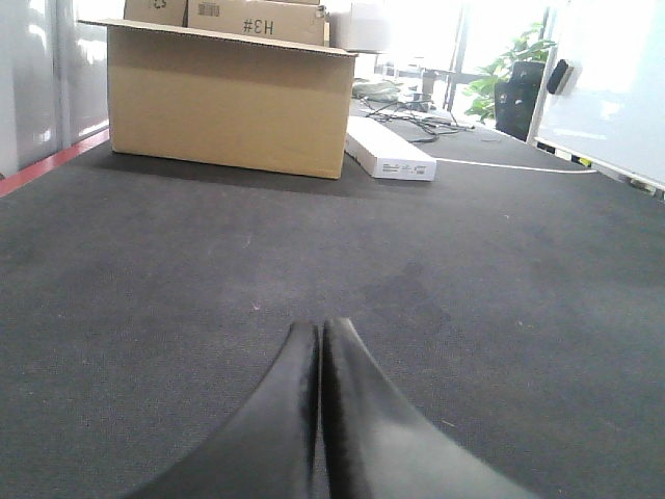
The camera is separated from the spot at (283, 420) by 76mm.
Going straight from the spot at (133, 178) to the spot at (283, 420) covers 867mm.
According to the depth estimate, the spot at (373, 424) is 74mm from the camera.
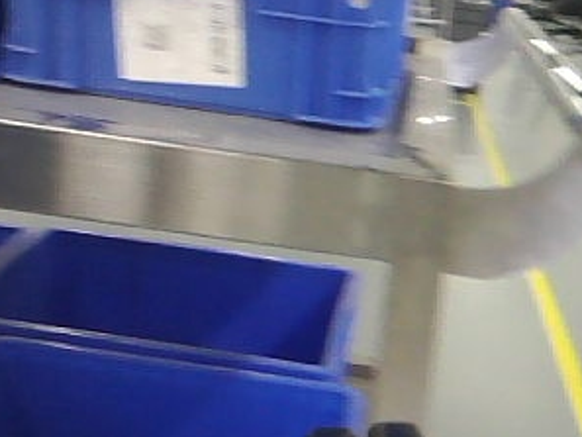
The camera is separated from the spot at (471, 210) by 574mm.
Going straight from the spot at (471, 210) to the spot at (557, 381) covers 1852mm.
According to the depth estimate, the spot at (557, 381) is 2300mm from the camera.
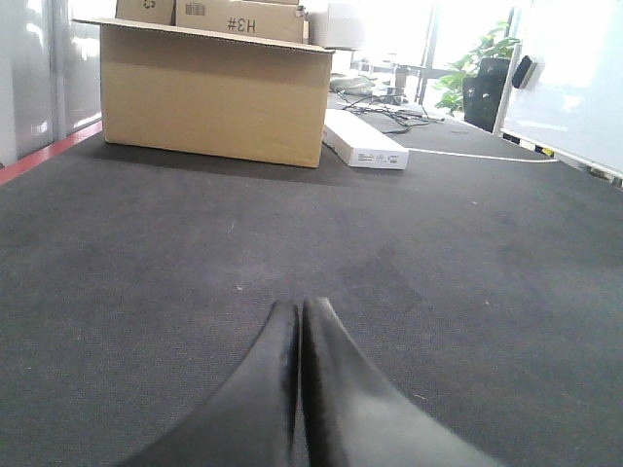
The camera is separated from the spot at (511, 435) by 353mm.
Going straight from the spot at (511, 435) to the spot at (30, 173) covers 751mm.
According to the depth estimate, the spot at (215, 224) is 665mm from the camera.
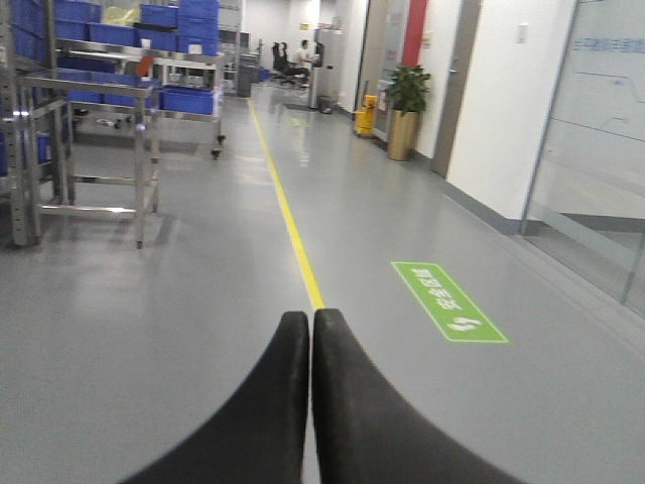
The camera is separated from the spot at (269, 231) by 3094mm.
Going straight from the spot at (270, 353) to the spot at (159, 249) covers 2679mm.
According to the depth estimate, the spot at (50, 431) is 1418mm from the camera.
